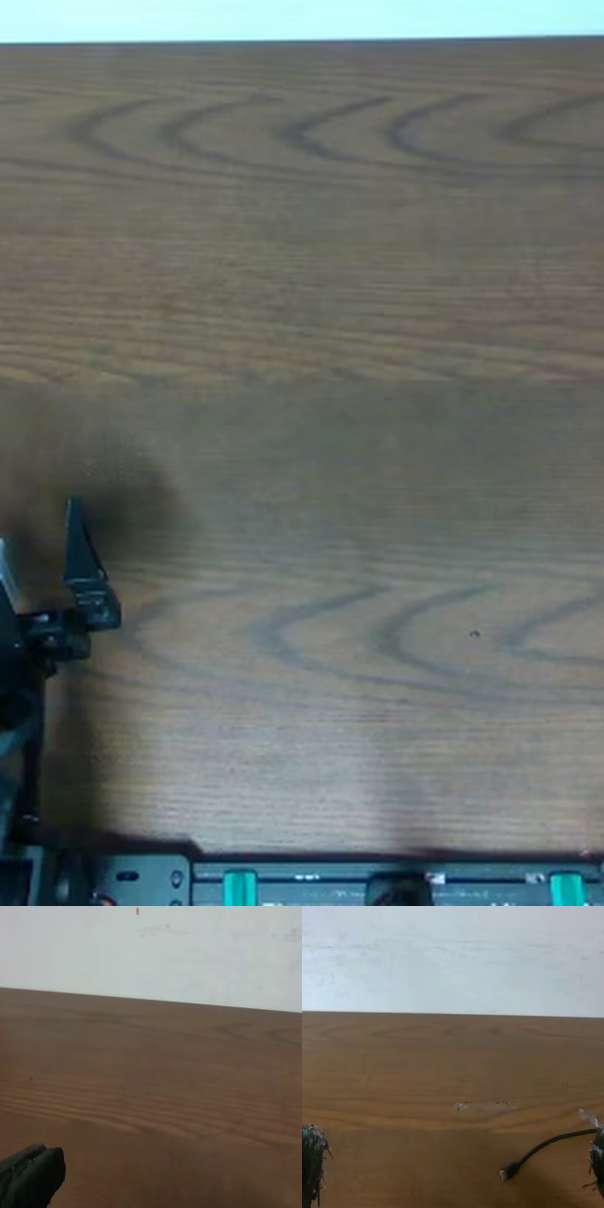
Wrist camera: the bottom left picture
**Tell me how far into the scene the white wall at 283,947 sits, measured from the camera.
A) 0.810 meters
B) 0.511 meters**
B) 0.511 meters

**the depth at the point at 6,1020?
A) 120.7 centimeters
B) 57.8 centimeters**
B) 57.8 centimeters

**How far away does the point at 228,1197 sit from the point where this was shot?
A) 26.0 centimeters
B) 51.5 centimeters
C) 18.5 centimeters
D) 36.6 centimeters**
A) 26.0 centimeters

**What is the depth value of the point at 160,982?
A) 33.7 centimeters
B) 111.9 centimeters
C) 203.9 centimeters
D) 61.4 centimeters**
D) 61.4 centimeters

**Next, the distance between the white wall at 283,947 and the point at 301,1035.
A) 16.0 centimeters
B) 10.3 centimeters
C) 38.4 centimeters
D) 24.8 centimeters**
A) 16.0 centimeters

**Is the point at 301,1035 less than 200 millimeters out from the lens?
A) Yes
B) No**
B) No

